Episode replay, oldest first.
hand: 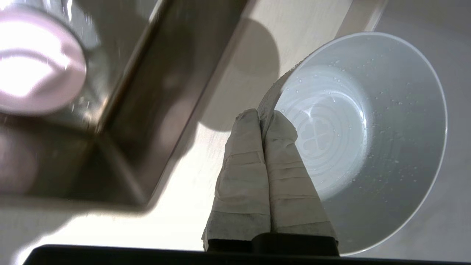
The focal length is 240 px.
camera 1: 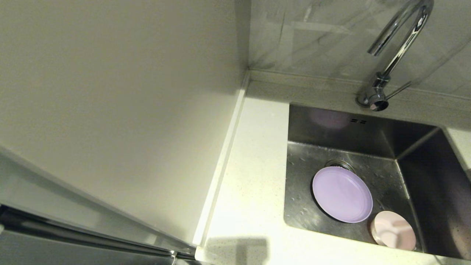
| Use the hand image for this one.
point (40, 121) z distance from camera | 0.332 meters |
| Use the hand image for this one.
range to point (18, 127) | 0.317 meters |
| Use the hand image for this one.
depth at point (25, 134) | 0.322 meters |
